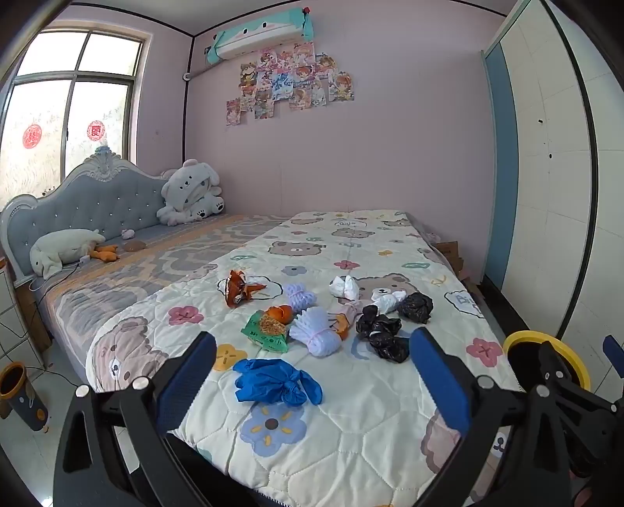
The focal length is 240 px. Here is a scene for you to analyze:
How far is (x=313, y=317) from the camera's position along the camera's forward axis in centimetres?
37.3

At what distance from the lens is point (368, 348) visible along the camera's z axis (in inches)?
14.71

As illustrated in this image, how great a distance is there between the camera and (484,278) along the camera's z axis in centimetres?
162.5

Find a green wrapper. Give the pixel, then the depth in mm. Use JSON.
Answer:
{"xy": [265, 331], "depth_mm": 381}

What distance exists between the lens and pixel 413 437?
0.201 m

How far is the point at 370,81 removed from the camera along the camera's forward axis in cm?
145.1

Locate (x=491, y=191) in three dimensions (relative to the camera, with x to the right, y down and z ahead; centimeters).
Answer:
(142.4, -58.6, 145.0)

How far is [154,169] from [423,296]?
8.197 feet

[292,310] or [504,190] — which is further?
[504,190]

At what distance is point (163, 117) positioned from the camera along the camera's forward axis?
1765 mm

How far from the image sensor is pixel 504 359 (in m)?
0.305

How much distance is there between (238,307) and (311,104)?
1836 mm

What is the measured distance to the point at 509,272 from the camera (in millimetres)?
1203

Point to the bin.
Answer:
[525,359]

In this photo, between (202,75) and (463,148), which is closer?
(463,148)

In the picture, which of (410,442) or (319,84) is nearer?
(410,442)

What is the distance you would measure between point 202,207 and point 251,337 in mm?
2022

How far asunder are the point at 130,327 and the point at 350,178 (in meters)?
1.776

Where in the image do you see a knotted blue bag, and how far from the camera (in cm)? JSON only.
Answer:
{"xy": [276, 382], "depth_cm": 25.7}

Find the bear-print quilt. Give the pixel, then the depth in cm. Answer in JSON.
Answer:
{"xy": [351, 428], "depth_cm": 22.1}

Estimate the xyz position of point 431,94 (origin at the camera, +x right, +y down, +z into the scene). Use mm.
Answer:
(928, -1329, 1340)
